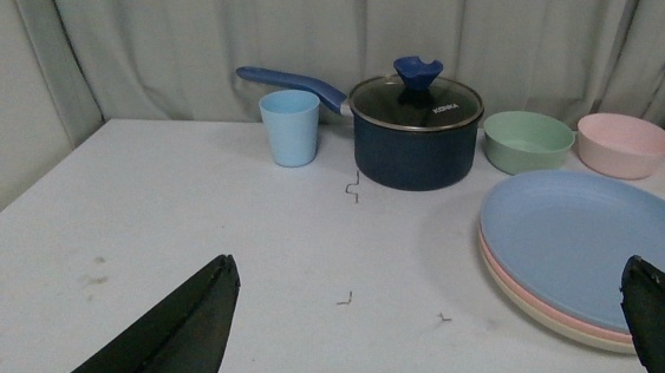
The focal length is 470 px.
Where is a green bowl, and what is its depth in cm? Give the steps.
Pixel: (528, 130)
Opposite edges: (486, 145), (574, 136)
Size in the image = sqrt((574 - 486)**2 + (145 - 136)**2) = 88 px
Actual size ~ 11.6 cm
Depth = focal length * actual size / size in the image = 470 * 11.6 / 88 = 62.0 cm
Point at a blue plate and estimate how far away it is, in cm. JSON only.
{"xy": [562, 230], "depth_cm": 50.0}
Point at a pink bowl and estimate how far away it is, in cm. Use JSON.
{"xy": [633, 154], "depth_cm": 58.5}
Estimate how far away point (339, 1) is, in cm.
60.4
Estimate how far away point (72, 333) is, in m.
0.39
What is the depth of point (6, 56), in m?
0.54
